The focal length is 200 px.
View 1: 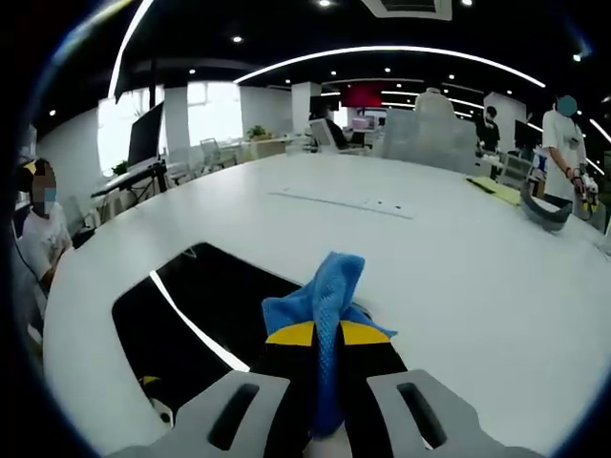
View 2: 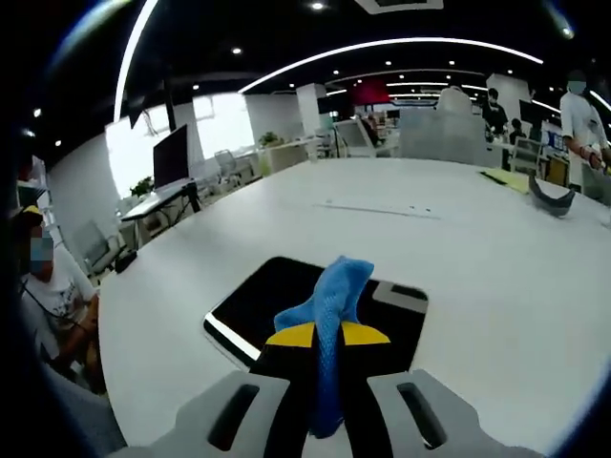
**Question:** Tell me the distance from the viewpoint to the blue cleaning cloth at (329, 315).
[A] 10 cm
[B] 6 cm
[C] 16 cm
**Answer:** [A]

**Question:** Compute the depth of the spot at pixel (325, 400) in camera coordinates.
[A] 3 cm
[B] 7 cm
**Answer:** [B]

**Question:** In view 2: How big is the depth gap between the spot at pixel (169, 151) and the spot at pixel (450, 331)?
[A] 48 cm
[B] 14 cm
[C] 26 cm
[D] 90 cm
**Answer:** [A]

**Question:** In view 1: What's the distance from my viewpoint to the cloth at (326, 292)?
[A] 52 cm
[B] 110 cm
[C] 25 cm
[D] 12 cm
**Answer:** [D]

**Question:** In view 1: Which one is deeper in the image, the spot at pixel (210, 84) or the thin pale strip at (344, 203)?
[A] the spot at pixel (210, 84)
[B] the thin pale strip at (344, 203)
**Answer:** [A]

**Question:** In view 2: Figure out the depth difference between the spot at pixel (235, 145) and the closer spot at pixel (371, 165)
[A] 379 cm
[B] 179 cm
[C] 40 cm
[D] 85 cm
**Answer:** [A]

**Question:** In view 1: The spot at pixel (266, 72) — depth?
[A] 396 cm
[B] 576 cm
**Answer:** [A]

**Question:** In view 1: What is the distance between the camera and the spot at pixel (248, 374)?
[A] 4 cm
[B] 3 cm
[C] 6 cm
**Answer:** [C]

